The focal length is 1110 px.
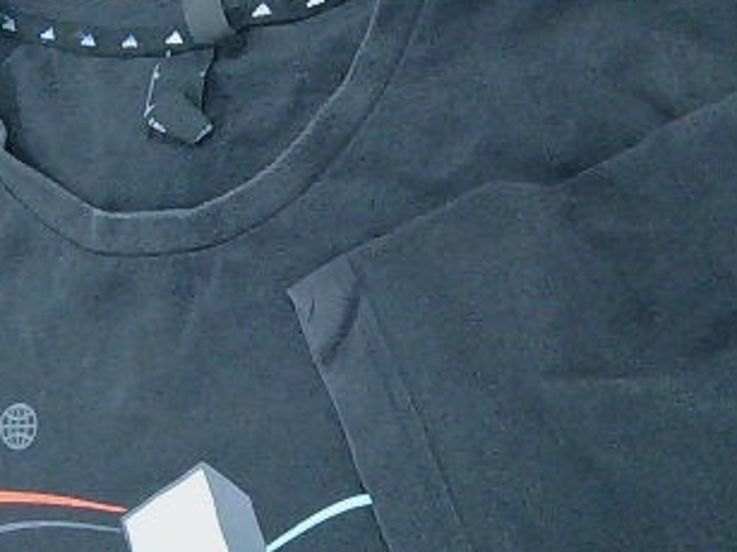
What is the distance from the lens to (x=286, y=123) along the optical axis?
1.289ft

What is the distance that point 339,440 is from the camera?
0.36 metres

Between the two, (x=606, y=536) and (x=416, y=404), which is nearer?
(x=606, y=536)

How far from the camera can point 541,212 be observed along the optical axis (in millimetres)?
346

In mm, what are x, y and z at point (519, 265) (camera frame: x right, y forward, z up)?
(46, 345, 3)

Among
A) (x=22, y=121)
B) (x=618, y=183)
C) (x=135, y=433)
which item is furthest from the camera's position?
(x=22, y=121)

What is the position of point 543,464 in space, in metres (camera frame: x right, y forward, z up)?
(0.051, 0.330, -0.056)

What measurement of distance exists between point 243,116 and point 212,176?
0.02m

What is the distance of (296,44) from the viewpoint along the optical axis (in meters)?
0.39

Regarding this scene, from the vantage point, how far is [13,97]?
437 millimetres

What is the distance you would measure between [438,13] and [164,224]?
0.12m

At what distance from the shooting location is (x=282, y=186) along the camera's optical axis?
38.4 centimetres

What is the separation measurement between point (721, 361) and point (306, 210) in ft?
0.47

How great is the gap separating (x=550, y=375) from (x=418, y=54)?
0.12 m

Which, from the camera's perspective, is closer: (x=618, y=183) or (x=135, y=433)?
(x=618, y=183)

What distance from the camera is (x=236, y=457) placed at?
375mm

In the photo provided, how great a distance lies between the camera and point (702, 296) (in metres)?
0.32

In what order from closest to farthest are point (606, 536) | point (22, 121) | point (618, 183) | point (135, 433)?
point (606, 536) → point (618, 183) → point (135, 433) → point (22, 121)

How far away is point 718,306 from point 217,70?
7.63 inches

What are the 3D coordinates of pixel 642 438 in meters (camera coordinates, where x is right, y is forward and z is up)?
(0.076, 0.316, -0.046)

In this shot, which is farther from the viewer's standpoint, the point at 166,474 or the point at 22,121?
the point at 22,121

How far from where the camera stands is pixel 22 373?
41.5 cm

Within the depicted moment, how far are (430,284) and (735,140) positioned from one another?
9.9 cm
